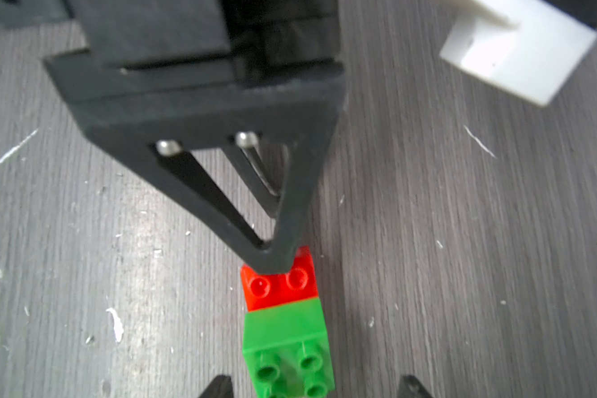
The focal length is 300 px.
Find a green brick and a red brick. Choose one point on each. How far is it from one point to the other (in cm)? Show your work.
Green brick: at (286, 348), depth ~ 11.0 cm
Red brick: at (278, 292), depth ~ 12.7 cm
Difference across the image ~ 1.6 cm
Depth difference = 12.7 - 11.0 = 1.7 cm
Straight-line distance = sqrt(difference across the image**2 + depth difference**2) = sqrt(1.6**2 + 1.7**2) = 2.3 cm
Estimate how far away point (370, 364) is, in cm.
15.0
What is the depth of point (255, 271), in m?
0.12
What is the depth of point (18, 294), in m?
0.15
